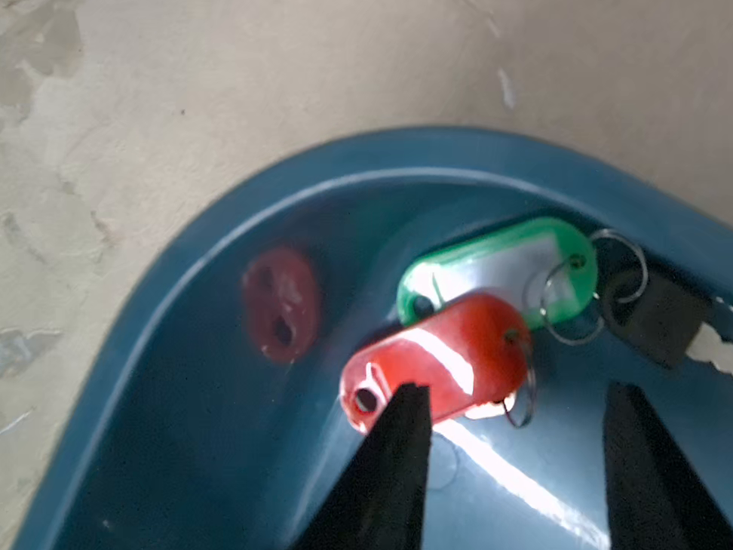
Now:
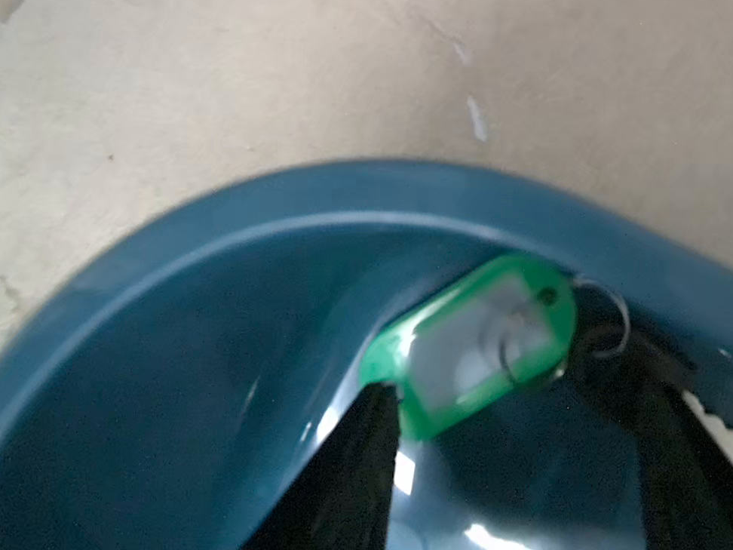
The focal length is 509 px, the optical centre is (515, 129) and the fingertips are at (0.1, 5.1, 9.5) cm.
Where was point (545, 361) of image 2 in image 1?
[570, 311]
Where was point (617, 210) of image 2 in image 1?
[635, 175]
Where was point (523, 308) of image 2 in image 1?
[553, 268]
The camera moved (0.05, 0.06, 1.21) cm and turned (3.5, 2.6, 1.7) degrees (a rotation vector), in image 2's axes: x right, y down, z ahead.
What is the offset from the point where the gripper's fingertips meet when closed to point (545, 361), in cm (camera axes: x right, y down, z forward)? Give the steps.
In image 1: (570, 311)
Lens distortion: small, but non-square pixels can throw off triangulation
Estimated depth ≈ 10.1 cm
Right of the camera ≈ 0.6 cm
Down from the camera ≈ 4.3 cm
From the fingertips = (right, down, depth) - fingertips = (0.6, 4.3, 10.1) - (0.1, 5.1, 9.5) = (0.5, -0.8, 0.6) cm
Would the fingertips close on that exact spot? maybe
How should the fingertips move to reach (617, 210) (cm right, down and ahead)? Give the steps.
In image 1: (635, 175)
Lens distortion: small
With the camera's turn undone = (635, 175) rotated by (-3.5, -2.6, -1.7) degrees = (613, 203)
Shift in y = 203 - 210 = -7 px, too small to triangulate
Estimated depth ≈ 10.9 cm
Right of the camera = (x - centre x) * depth / focal length = (617 - 515) * 10.9 / 509 = 2.2 cm
Down from the camera = (y - centre y) * depth / focal length = (210 - 129) * 10.9 / 509 = 1.7 cm
From the fingertips = (right, down, depth) - fingertips = (2.2, 1.7, 10.9) - (0.1, 5.1, 9.5) = (2.1, -3.4, 1.4) cm
Would the fingertips close on that exact spot? no
